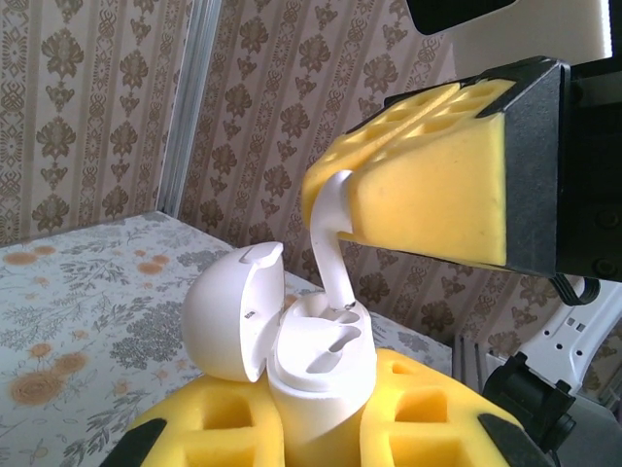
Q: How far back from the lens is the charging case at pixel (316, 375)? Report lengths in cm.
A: About 6.5 cm.
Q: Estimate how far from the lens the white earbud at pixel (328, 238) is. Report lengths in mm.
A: Somewhere near 89 mm.
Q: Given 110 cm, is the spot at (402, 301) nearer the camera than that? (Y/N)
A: Y
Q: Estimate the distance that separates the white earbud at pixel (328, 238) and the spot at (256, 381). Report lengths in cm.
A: Close to 3.5 cm.
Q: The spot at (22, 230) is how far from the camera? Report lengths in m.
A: Its depth is about 0.637 m.
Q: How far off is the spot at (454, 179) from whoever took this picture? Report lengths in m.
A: I'd estimate 0.081 m.
